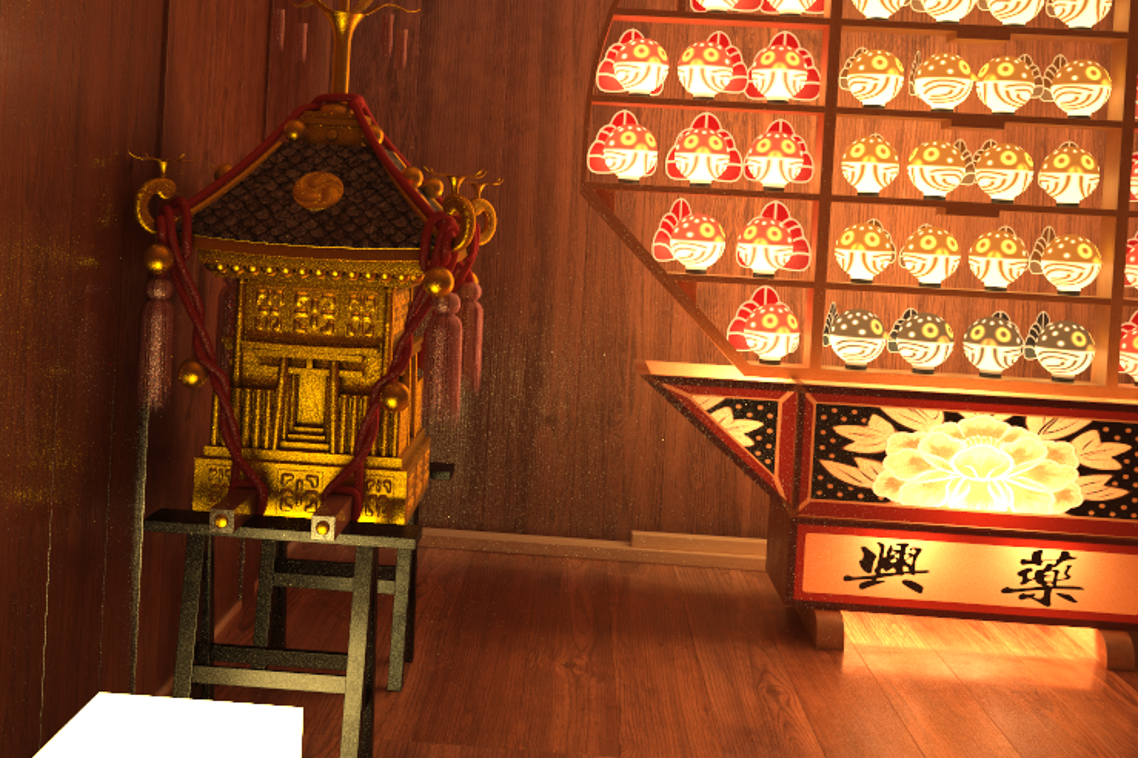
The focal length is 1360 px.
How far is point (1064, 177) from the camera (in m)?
3.357
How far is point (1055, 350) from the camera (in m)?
3.365
